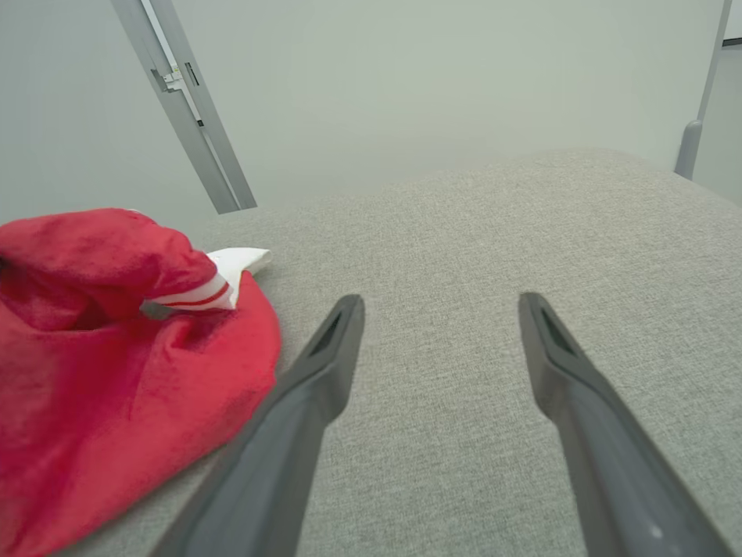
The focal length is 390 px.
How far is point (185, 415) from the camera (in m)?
0.178
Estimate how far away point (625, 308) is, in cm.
23.4
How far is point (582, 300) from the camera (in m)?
0.244
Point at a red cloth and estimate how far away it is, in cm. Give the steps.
Position in the image: (84, 393)
Edges: (103, 210), (103, 522)
Size in pixels = 522 - 210 = 312 px
True size ≈ 15.0 cm
Depth = focal length · true size / size in pixels = 390 · 15.0 / 312 = 18.8 cm
